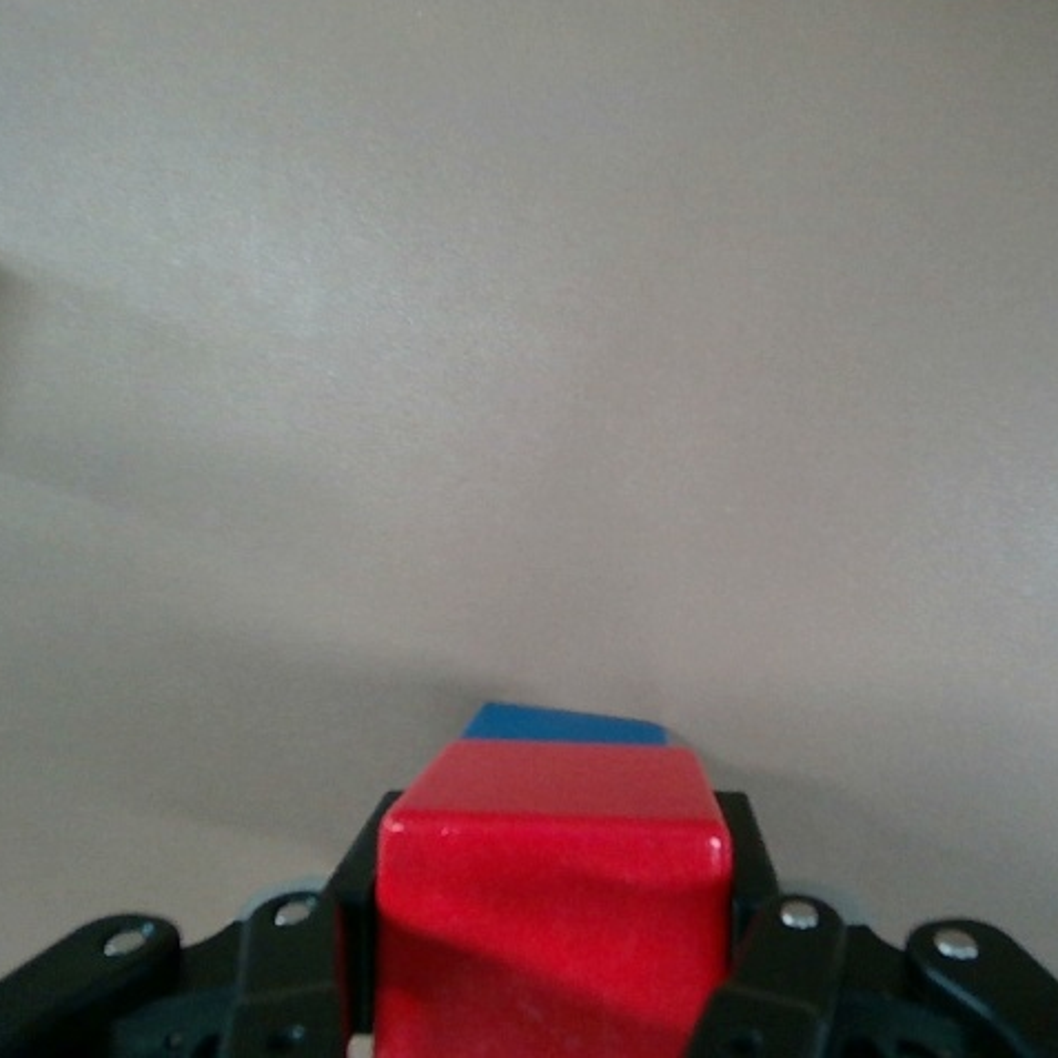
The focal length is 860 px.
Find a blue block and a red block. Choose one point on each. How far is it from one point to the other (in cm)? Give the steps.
Blue block: pixel (502, 719), depth ≈ 22.3 cm
Red block: pixel (557, 875), depth ≈ 12.1 cm
Offset across the image ≈ 2.3 cm
Depth offset = 22.3 − 12.1 = 10.2 cm
Total distance = √(offset across the image² + depth offset²) = √(2.3² + 10.2²) = 10.5 cm
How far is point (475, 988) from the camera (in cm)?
12.2
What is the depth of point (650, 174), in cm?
23.1
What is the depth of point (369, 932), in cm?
12.7
